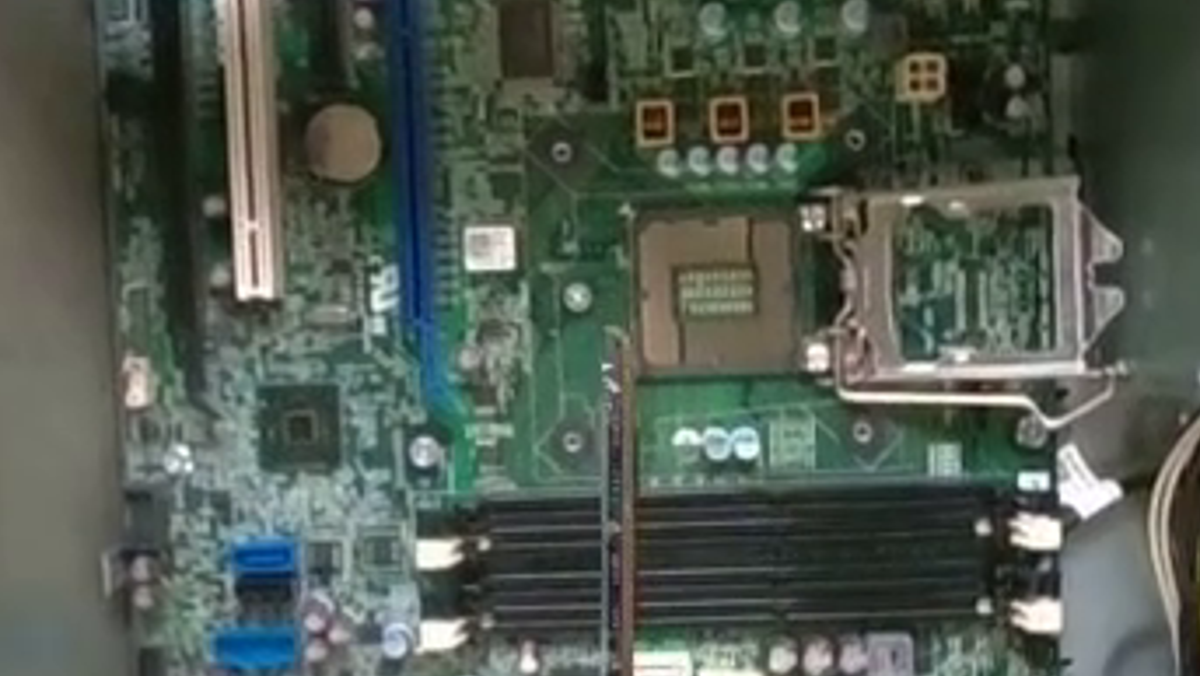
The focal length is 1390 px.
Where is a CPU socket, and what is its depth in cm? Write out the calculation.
Pixel: (715, 274)
Edges: (718, 215), (718, 373)
Size in pixels = 373 − 215 = 158 px
Real size ≈ 4.1 cm
Distance from the camera = focal length × real size ÷ size in pixels = 1390 × 4.1 ÷ 158 = 36.1 cm
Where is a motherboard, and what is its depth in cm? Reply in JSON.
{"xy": [460, 127], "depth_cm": 36.1}
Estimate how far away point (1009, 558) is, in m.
0.35
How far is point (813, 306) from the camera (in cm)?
35.8
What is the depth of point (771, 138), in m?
0.35
